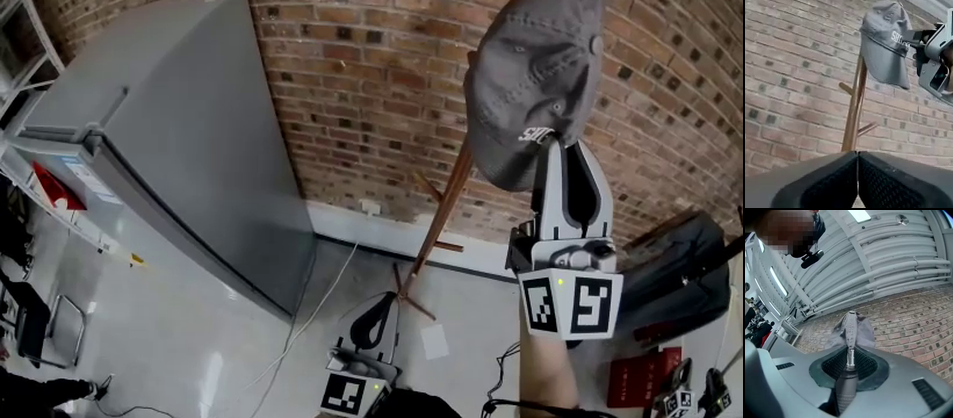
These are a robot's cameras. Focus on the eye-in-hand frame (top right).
Seen from the camera, the cap near (x=888, y=54) lies at a depth of 30 cm.
In this image, the depth of point (x=806, y=40) is roughly 73 cm.
The distance from the camera to point (x=820, y=0) is 81 cm.
Of the stand near (x=854, y=110) and point (x=745, y=154), the one sitting further away is point (x=745, y=154).
